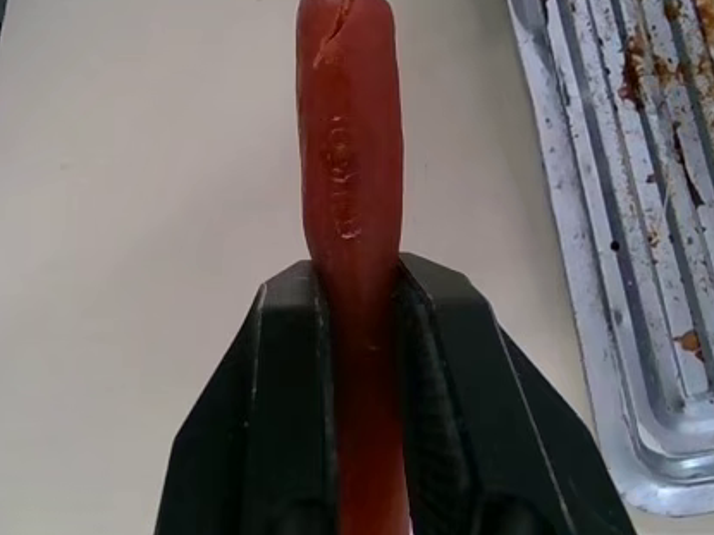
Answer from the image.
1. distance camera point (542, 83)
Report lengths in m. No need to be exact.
~0.16 metres
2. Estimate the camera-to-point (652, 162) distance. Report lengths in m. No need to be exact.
~0.16 metres
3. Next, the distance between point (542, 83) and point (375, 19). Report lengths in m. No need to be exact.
~0.09 metres
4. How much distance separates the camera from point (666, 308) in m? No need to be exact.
~0.16 metres
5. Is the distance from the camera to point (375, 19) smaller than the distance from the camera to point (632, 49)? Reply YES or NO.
YES
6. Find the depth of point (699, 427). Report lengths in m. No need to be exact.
~0.16 metres
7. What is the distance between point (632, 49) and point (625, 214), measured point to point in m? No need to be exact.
~0.04 metres
